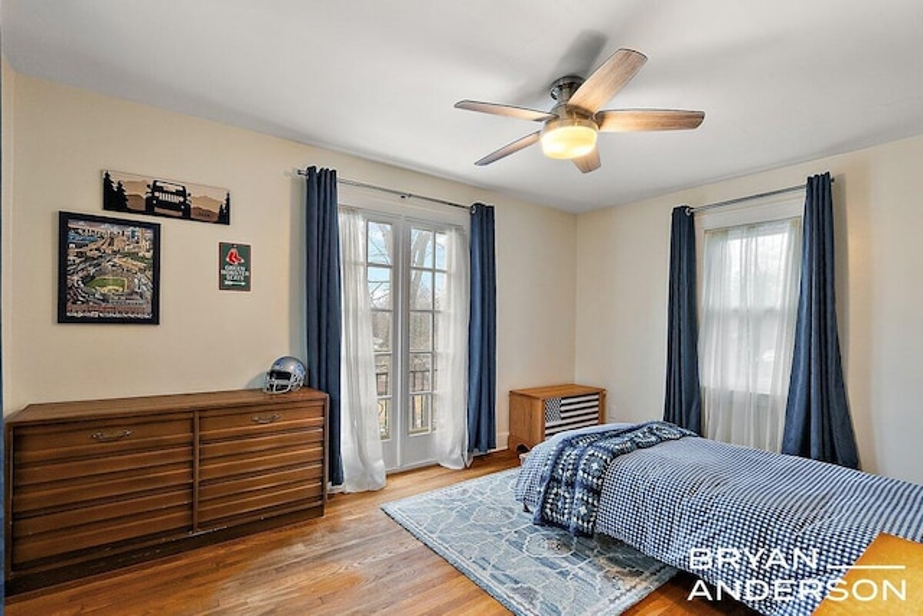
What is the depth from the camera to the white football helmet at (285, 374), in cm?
303.5
